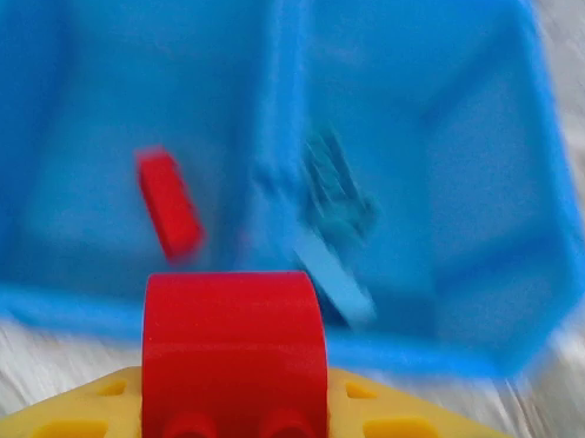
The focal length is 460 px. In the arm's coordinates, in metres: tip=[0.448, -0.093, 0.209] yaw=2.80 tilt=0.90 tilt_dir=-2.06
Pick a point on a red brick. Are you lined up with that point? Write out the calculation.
Red brick: at (233, 377)
Where the gripper would land if lowered straight down: (233, 397)
Error right in the picture ≈ -0.004 m
Error up in the picture ≈ 0.001 m
Picture right, in the arm's axes = (cos(yaw), sin(yaw)) = (cos(2.80), sin(2.80)) = (-0.942, 0.335)
Picture up, in the arm's axes = (-sin(yaw), cos(yaw)) = (-0.335, -0.942)
Move = error right × picture right + error up × picture up = -0.004 × (-0.942, 0.335) + 0.001 × (-0.335, -0.942) = (0.003, -0.002) m
Goal = tip + move = (0.448, -0.093) + (0.003, -0.002) = (0.451, -0.095) m
Distance to move = √(0.003² + (-0.002)²) = 0.004 m
Lined up (within 0.02 m)? 0.004 < 0.02, so yes
